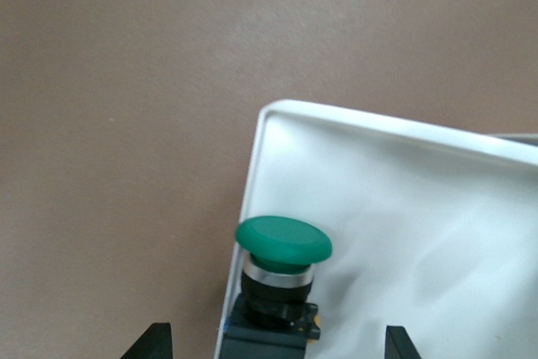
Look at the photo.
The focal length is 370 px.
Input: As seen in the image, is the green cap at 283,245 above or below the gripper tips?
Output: Above.
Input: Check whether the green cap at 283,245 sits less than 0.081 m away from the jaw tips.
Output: Yes.
